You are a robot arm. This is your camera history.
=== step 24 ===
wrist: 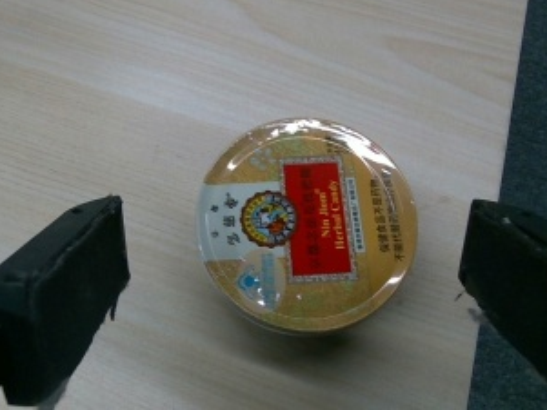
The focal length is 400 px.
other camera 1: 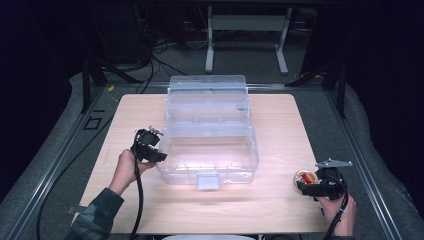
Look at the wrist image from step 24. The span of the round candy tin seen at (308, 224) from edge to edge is 6.8 centimeters.
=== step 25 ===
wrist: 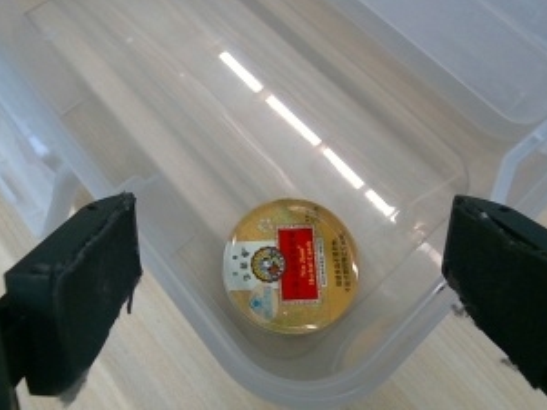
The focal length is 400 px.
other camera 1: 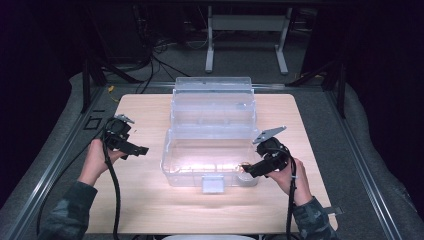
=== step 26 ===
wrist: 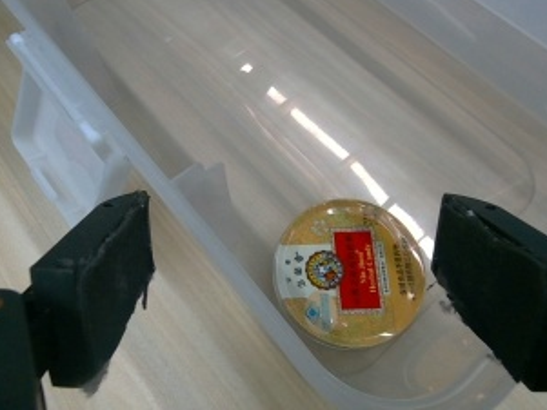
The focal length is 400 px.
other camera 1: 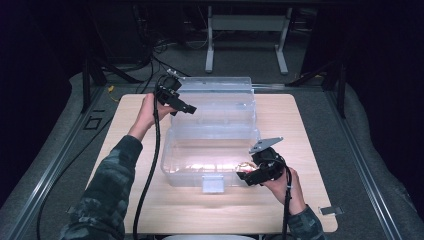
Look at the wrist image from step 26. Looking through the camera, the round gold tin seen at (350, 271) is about 17.9 centimeters away.
